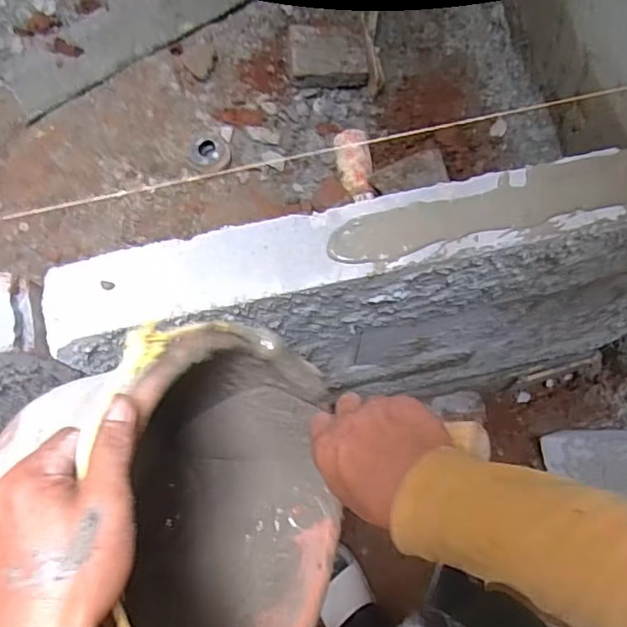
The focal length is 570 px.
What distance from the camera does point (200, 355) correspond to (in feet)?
1.199

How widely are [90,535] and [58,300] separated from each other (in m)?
0.307

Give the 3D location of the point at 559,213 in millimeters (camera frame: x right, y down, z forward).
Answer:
(223, -90, 520)

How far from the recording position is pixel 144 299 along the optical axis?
509mm

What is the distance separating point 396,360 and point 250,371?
470mm

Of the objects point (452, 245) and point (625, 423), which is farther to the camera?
point (625, 423)

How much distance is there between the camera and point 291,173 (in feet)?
4.688

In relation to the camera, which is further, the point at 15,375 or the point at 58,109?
the point at 58,109

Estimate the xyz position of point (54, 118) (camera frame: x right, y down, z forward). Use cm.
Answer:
(-64.8, -48.8, 143.1)

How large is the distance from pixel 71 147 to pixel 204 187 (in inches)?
14.05

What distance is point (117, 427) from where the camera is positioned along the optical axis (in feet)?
0.969

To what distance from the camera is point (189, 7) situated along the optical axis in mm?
1502

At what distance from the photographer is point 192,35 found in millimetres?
1469

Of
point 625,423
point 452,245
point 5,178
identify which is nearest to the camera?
point 452,245

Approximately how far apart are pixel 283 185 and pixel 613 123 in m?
0.731

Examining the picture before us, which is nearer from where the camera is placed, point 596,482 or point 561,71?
point 596,482

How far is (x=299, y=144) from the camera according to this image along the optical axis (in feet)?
4.951

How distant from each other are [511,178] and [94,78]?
1.255 m

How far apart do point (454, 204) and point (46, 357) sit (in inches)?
16.15

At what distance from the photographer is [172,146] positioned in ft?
4.686

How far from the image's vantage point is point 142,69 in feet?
4.745

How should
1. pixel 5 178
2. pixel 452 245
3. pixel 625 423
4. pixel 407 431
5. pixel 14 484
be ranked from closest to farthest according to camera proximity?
pixel 14 484, pixel 407 431, pixel 452 245, pixel 625 423, pixel 5 178

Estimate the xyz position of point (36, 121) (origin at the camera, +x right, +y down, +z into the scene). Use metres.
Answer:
(-0.693, -0.481, 1.434)
